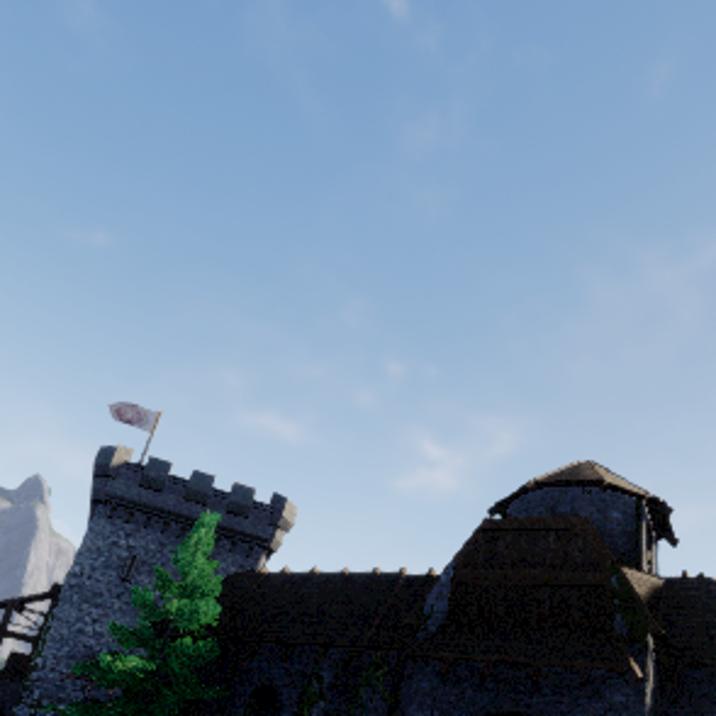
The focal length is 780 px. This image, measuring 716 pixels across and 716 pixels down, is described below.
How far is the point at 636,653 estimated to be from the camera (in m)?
17.8

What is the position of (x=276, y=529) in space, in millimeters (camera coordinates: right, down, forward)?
(-4627, 10938, 47085)

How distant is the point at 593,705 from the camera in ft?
57.8

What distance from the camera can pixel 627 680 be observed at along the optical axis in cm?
1755

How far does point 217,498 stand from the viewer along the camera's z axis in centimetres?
4719

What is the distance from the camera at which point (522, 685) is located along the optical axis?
61.3 feet

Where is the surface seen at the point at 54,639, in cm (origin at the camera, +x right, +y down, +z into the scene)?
(-1544, 1514, 4133)

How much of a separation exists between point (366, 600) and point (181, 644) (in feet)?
20.2

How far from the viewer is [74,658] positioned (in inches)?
1618

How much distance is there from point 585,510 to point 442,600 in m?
6.28

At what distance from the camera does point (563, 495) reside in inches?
979

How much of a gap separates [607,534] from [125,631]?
608 inches

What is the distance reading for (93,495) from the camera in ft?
149

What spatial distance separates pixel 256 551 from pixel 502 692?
97.5 feet

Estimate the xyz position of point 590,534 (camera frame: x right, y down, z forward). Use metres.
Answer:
(6.41, 5.02, 20.25)

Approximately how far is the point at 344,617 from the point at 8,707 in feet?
81.7

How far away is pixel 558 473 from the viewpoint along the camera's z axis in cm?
2640

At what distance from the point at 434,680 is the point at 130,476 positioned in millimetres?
30494
